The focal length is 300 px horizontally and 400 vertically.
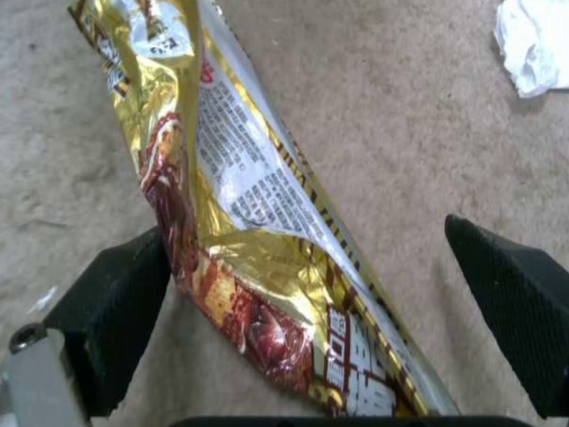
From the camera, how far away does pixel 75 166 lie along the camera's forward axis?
134mm

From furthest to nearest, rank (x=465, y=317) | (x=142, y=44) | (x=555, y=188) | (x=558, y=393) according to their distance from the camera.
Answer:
(x=555, y=188), (x=465, y=317), (x=142, y=44), (x=558, y=393)

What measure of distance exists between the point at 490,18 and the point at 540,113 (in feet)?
0.20

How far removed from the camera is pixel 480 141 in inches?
6.47

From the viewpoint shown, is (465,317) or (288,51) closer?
(465,317)

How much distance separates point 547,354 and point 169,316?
0.393 feet

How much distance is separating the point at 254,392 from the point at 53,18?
0.18 metres

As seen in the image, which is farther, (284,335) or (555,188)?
(555,188)

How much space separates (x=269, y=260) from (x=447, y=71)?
0.14 m

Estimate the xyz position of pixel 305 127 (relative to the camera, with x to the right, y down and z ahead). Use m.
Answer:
(0.011, -0.033, 0.154)

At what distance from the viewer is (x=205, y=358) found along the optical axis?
0.12m

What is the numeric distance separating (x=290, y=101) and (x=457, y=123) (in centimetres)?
9.4

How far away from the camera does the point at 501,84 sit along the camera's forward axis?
180 millimetres

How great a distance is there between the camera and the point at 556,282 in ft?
0.26

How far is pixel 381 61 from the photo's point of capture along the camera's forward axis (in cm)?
17.5

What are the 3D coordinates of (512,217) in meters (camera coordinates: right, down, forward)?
(0.115, 0.002, 0.150)

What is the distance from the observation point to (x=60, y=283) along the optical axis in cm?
11.8

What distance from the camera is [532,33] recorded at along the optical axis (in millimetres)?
179

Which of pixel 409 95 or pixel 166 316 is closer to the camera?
pixel 166 316

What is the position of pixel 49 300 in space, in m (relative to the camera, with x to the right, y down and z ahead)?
(-0.091, 0.025, 0.116)

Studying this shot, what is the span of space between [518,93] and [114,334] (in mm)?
224

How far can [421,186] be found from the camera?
15.0cm

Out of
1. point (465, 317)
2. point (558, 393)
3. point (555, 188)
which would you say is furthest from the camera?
point (555, 188)
